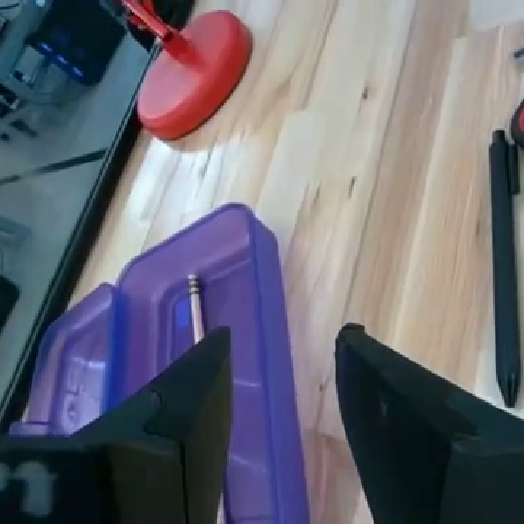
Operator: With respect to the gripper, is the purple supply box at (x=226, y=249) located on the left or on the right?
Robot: Left.
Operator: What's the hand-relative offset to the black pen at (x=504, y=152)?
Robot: 12.6cm right, 2.8cm up and 15.5cm forward.
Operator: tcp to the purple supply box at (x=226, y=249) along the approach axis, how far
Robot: About 23.3cm.
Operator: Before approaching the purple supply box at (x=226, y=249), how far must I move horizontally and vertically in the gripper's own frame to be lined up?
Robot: 2.3cm left and 5.1cm down.
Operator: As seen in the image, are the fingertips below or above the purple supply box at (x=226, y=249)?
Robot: Below.
